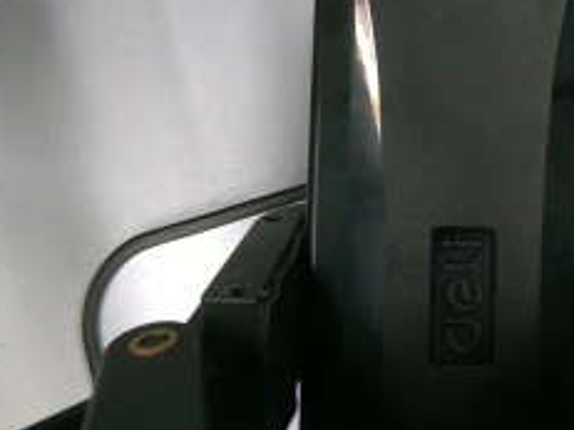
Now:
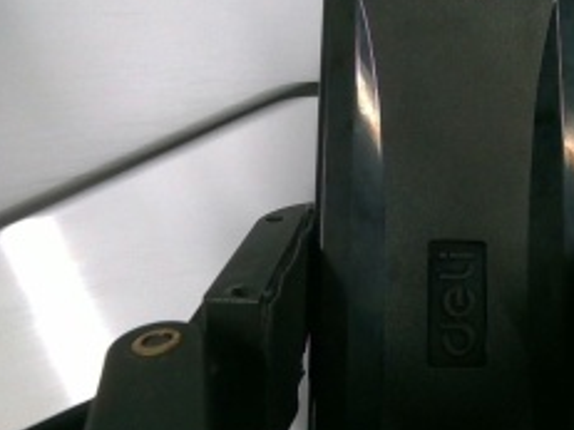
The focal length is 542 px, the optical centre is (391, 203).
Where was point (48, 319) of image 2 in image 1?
hidden
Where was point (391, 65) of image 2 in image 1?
moved
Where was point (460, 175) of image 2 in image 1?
moved
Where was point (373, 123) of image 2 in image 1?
moved
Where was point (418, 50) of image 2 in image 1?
moved
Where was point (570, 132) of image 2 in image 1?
moved
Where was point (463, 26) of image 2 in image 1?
moved
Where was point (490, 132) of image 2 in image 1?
moved
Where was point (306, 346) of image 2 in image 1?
on the gripper
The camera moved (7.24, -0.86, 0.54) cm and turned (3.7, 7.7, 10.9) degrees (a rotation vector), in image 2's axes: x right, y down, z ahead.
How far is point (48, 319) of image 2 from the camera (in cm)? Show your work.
Match in image 1: hidden, so can't triangulate
Depth by eye ≈ 10.9 cm
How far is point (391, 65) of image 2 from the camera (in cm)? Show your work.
Match in image 1: it moved, so can't triangulate
Depth by eye ≈ 8.1 cm
